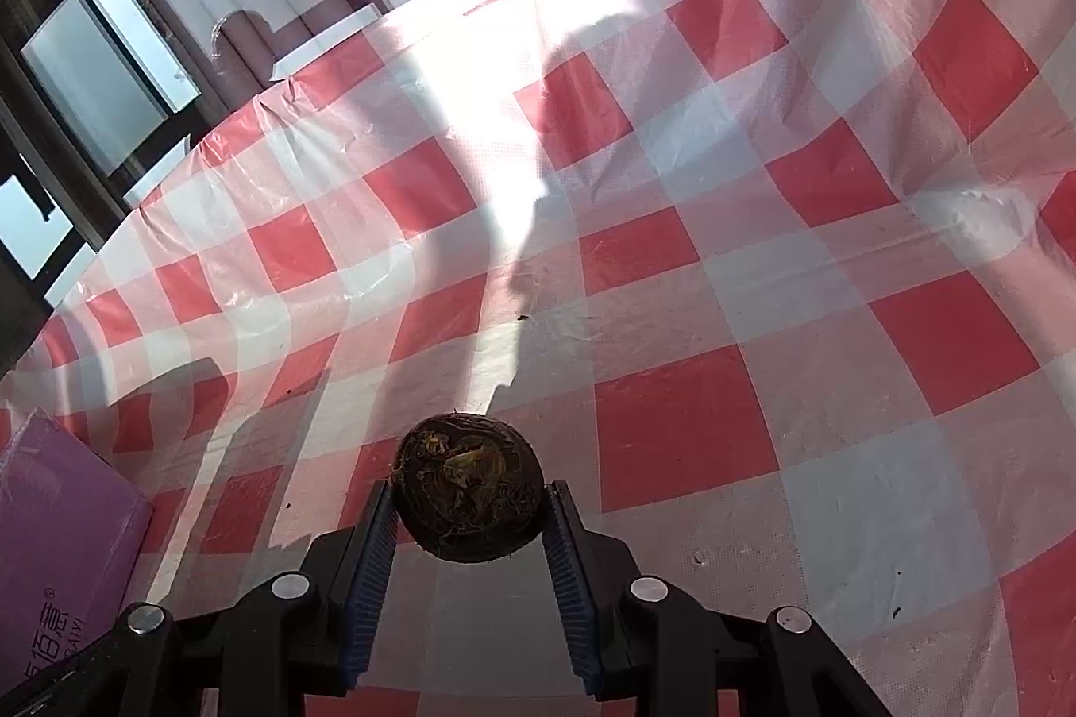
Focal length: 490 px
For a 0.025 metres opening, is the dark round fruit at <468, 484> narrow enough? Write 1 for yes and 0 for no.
0
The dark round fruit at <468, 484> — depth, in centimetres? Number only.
10.7
